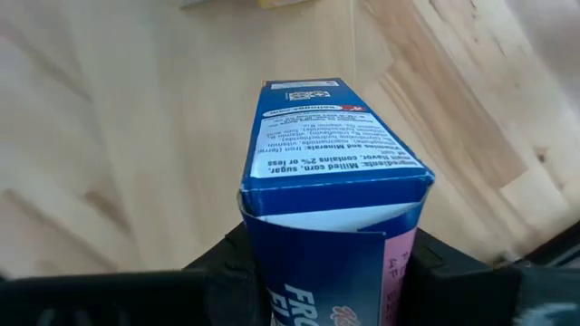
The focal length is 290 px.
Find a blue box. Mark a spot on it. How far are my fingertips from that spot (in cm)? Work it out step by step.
Where the fingertips would meet: at (325, 213), depth ~ 10.9 cm
Blue box: at (334, 194), depth ~ 6.0 cm
Ahead = object depth - fingertip depth = 6.0 - 10.9 = -4.9 cm
Right of the fingertips ~ -0.3 cm
Down from the fingertips ~ -1.2 cm
Straight-line distance = sqrt(ahead**2 + right**2 + down**2) = sqrt((-4.9)**2 + (-0.3)**2 + (-1.2)**2) = 5.1 cm
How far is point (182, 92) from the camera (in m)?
0.21
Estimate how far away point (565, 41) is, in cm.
24.8
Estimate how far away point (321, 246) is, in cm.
6.1
